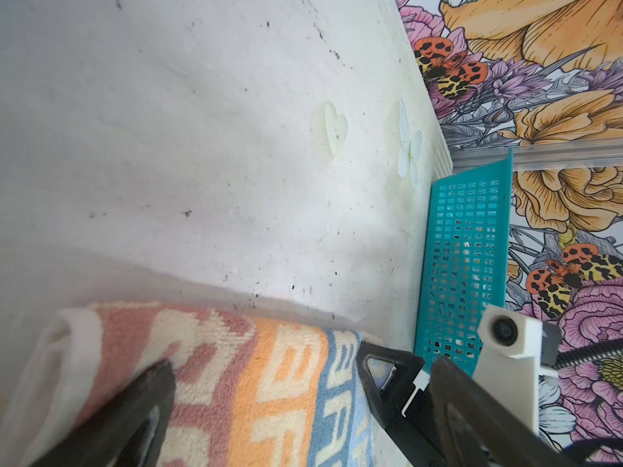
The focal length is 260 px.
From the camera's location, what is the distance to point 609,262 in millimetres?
518

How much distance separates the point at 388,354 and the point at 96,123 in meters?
0.245

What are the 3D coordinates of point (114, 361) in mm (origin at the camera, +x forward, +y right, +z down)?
(73, -55, 34)

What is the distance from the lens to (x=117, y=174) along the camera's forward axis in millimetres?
83

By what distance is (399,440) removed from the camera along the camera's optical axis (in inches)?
9.02

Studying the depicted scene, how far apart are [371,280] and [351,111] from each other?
0.477 feet

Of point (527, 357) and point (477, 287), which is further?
point (477, 287)

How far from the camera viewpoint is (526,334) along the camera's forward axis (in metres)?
0.199

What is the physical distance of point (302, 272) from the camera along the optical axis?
16.7 centimetres

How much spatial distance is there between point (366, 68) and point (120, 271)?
0.229 metres

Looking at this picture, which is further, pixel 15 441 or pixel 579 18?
pixel 579 18

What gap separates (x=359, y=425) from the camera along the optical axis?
21.7cm

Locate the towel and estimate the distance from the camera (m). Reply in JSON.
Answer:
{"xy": [247, 384], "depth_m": 0.114}

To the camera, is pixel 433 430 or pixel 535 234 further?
pixel 535 234

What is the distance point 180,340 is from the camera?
9.0cm

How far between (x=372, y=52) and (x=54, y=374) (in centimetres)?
27.8

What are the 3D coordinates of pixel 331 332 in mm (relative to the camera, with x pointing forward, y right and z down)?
(180, 13, 63)

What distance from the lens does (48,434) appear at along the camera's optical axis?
0.061 meters
